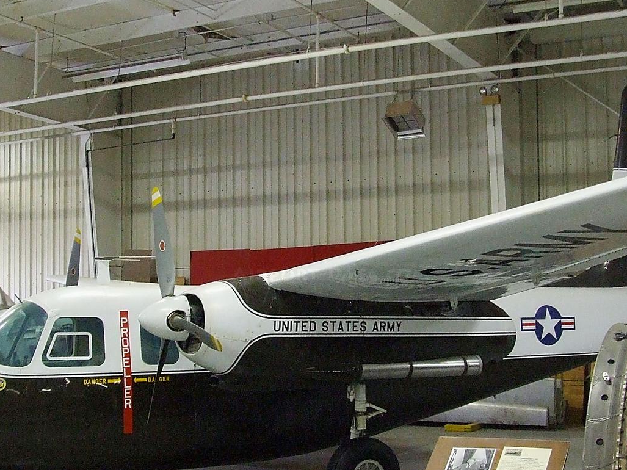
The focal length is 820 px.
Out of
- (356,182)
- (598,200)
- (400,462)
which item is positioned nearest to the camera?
(598,200)

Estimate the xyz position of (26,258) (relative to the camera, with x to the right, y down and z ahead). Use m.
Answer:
(-7.16, 0.60, 20.55)

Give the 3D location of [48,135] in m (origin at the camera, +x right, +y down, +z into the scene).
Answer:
(-6.31, -2.35, 19.74)

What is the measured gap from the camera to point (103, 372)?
7.57 meters

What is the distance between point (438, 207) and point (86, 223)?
27.2 feet

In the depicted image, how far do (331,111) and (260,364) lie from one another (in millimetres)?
10390

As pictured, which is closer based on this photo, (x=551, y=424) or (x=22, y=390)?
(x=22, y=390)

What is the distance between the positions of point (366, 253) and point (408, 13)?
638cm

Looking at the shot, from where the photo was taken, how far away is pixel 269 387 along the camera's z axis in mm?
7097

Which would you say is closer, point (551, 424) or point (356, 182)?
point (551, 424)

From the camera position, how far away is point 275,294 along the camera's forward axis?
7.04 m

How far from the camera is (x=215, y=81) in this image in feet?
60.0

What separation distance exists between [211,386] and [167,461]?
818 millimetres

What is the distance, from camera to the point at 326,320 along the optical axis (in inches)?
283

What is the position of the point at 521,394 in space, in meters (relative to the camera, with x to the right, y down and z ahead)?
(3.45, 2.63, 13.34)

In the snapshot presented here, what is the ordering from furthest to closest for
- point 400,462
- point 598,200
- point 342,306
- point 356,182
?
point 356,182, point 400,462, point 342,306, point 598,200

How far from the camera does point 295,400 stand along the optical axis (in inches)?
313

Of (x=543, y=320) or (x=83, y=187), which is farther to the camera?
(x=83, y=187)

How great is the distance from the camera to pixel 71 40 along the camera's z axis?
53.7 feet

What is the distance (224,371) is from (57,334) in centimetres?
177

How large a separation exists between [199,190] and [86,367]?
11.0 metres

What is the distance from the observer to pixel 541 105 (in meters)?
15.1

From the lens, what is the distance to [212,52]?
17570 mm
